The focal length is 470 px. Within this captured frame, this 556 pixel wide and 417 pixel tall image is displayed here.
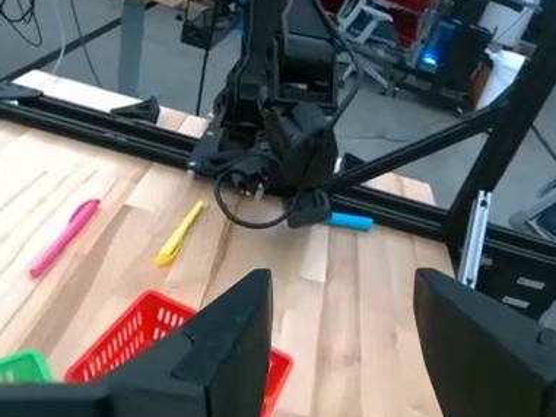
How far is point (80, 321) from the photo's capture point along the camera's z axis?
469 mm

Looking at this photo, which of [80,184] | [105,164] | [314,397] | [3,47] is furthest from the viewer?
[3,47]

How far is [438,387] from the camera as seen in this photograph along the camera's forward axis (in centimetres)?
9.1

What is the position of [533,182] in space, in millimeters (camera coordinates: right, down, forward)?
(1675, -167, 2996)

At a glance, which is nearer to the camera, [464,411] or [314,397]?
[464,411]

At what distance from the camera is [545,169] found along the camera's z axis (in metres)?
3.238

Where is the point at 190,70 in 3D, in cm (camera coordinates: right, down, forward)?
(-56.4, -89.6, 311.0)

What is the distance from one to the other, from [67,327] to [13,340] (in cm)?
4.5

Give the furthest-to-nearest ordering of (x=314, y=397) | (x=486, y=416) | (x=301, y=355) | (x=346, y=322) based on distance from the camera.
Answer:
(x=346, y=322), (x=301, y=355), (x=314, y=397), (x=486, y=416)

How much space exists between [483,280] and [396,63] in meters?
3.626

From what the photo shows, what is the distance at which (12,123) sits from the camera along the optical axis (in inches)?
28.17

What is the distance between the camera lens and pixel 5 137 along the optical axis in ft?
2.237

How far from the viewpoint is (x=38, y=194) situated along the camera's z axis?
0.603 m

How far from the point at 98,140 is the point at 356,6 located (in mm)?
3306

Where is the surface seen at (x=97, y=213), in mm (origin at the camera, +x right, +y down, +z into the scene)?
(-224, 7, 601)

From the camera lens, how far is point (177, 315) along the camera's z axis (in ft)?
1.454

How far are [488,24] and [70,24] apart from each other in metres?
3.064

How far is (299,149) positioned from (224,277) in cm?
18.1

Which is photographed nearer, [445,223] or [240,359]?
[240,359]

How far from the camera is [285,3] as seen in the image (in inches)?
20.45

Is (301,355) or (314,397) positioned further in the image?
(301,355)

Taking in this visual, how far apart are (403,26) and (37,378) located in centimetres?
427.5

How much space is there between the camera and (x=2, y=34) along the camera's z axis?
2952 millimetres
